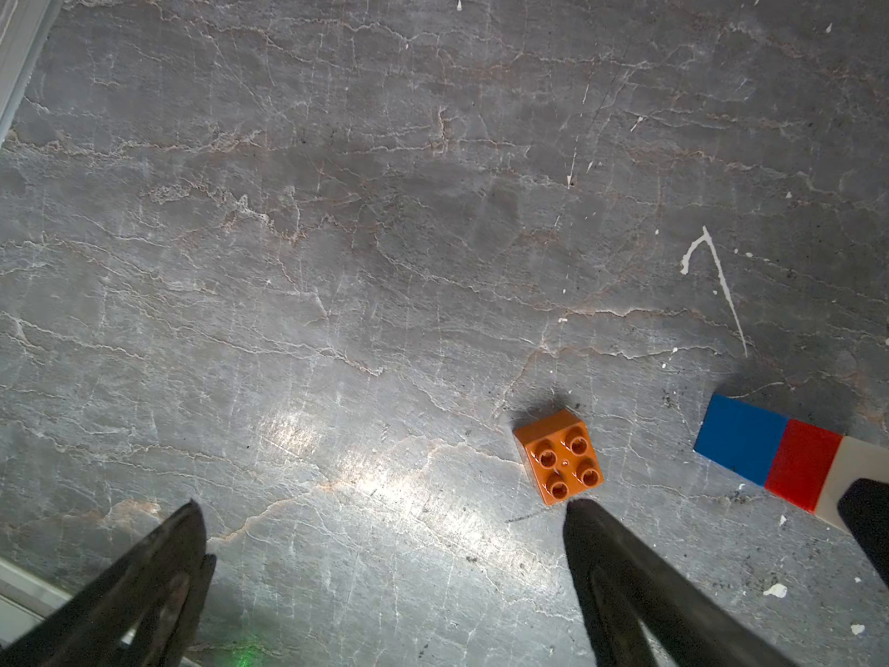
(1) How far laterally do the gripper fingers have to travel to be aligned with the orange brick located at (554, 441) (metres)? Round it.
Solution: Maybe 0.08 m right.
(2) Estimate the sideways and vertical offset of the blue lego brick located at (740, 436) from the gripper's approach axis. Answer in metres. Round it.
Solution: It's 0.17 m right and 0.04 m down.
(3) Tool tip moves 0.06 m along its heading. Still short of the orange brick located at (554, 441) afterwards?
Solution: Yes
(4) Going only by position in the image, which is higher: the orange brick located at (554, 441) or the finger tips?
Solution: In the image, the orange brick located at (554, 441) appears higher than the finger tips.
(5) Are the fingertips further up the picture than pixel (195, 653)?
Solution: Yes.
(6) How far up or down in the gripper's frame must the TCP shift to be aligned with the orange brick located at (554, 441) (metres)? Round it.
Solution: The gripper should go 0.05 m down.
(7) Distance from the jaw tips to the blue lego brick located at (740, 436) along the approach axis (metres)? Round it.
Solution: Something like 0.08 m.
